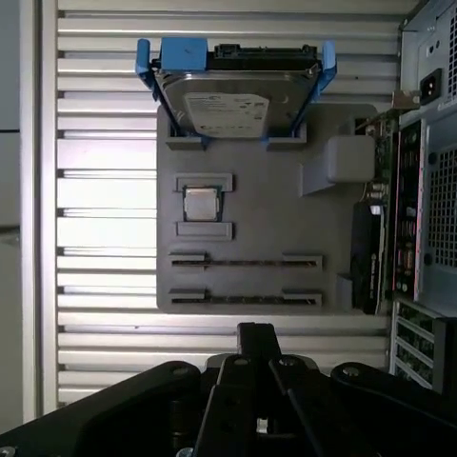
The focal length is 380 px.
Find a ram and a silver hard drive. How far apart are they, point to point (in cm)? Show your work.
Ram: pixel (246, 260), depth ≈ 36.9 cm
Silver hard drive: pixel (228, 109), depth ≈ 27.8 cm
Gap in the image plane ≈ 12.0 cm
Depth gap = 36.9 - 27.8 = 9.1 cm
Distance = √(gap in the image plane² + depth gap²) = √(12.0² + 9.1²) = 15.1 cm
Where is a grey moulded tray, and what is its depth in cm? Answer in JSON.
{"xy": [276, 190], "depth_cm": 36.8}
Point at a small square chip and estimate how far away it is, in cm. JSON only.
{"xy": [200, 202], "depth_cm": 36.0}
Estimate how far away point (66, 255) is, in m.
0.381
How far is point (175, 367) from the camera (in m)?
0.114
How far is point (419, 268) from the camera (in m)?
0.319
